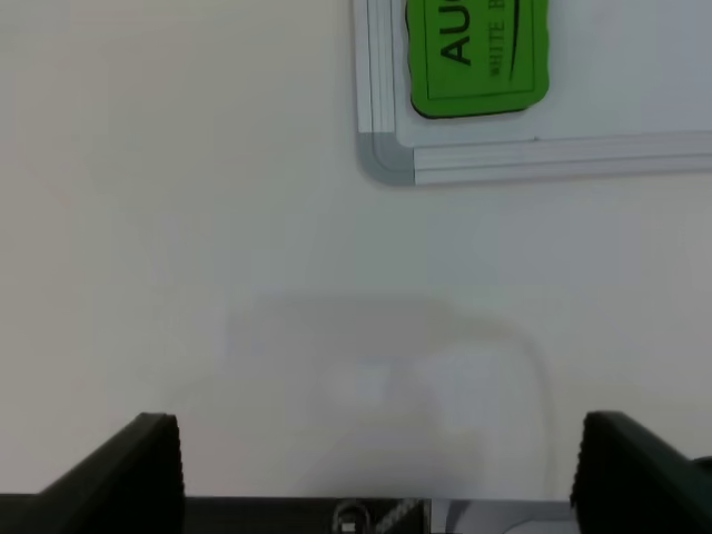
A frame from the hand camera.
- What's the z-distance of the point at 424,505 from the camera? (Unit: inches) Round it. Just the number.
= 13
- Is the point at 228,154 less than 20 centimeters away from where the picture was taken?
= No.
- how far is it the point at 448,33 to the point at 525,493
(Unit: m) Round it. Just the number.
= 0.21
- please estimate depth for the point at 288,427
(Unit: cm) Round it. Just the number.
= 31
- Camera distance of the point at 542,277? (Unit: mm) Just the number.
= 302
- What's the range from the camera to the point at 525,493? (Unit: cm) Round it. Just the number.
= 32
